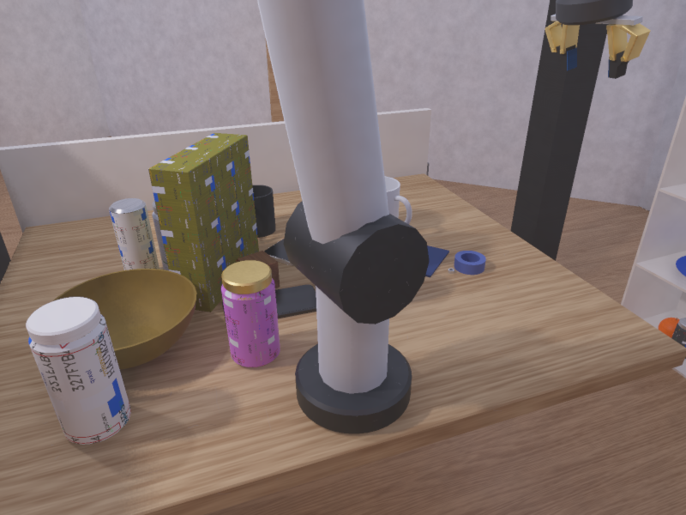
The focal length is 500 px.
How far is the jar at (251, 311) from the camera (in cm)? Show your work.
Actual span ≈ 13.4 cm
Endpoints: (244, 260), (259, 366)
Span in the image = √((259 - 244)² + (366 - 260)²) = 107 px
Depth = focal length · actual span / span in the image = 500 · 13.4 / 107 = 62.6 cm
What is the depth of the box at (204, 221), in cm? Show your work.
Actual span ≈ 24.6 cm
Endpoints: (197, 142), (213, 308)
Span in the image = √((213 - 197)² + (308 - 142)²) = 167 px
Depth = focal length · actual span / span in the image = 500 · 24.6 / 167 = 73.7 cm
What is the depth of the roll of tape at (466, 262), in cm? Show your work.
Actual span ≈ 4.9 cm
Endpoints: (454, 262), (484, 262)
Span in the image = 484 - 454 = 30 px
Depth = focal length · actual span / span in the image = 500 · 4.9 / 30 = 81.7 cm
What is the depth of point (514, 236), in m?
0.96
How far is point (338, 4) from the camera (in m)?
0.35
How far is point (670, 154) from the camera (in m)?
1.44
